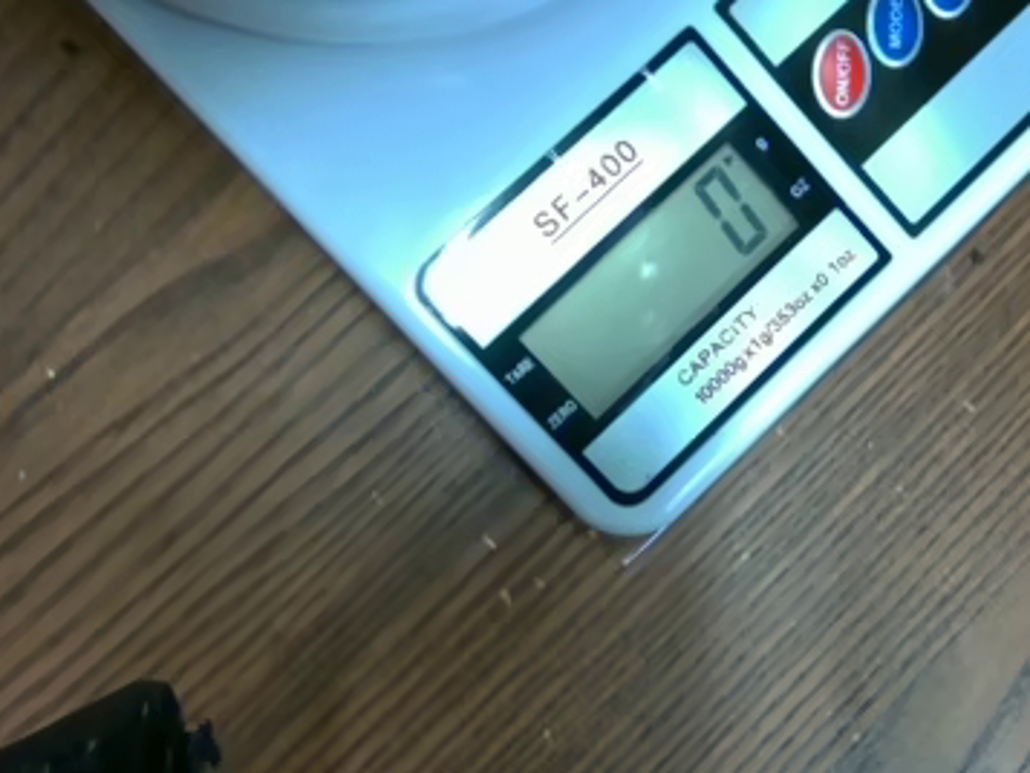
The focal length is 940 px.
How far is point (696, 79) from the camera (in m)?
0.165
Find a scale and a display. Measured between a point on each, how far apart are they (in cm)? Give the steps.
Scale: at (633, 119), depth: about 16.3 cm
Display: at (659, 284), depth: about 16.5 cm
Offset in the image plane: about 2.9 cm
Depth offset = 16.5 - 16.3 = 0.2 cm
Distance = sqrt(offset in the image plane^2 + depth offset^2) = sqrt(2.9^2 + 0.2^2) = 2.9 cm
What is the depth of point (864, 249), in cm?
17.1
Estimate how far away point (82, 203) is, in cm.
17.5
